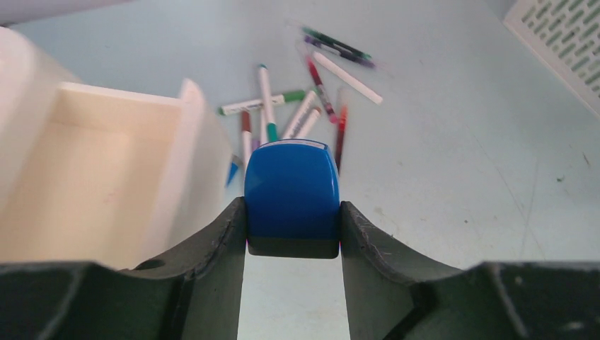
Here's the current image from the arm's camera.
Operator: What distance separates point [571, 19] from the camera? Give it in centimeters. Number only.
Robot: 38.2
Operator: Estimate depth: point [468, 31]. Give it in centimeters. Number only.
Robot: 46.0
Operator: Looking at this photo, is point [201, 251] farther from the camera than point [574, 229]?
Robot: no
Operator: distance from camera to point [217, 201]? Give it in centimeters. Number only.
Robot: 22.9
